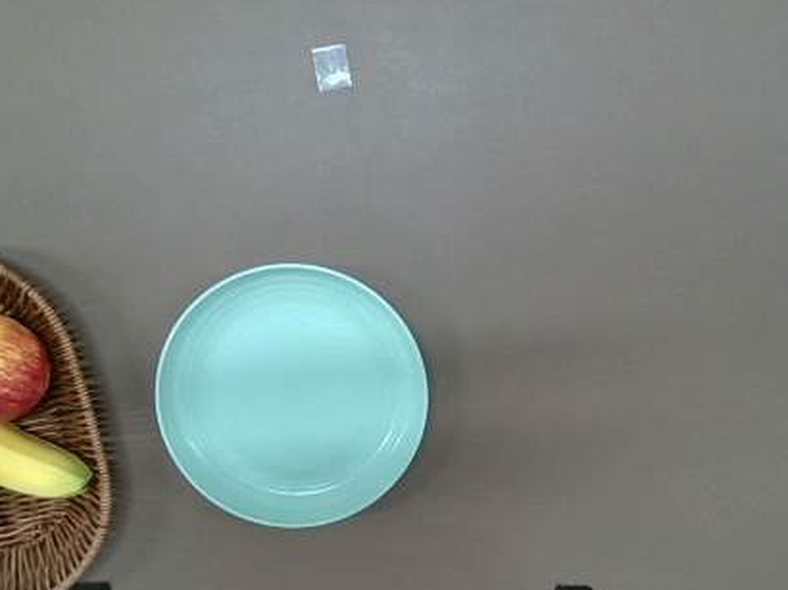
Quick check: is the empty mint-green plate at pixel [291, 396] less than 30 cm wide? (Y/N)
Y

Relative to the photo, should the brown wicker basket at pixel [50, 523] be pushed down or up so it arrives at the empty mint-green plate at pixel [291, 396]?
up

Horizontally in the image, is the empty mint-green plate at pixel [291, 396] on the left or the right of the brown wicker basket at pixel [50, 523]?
right

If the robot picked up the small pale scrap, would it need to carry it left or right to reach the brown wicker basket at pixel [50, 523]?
left

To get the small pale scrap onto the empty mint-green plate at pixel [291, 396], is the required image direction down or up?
down

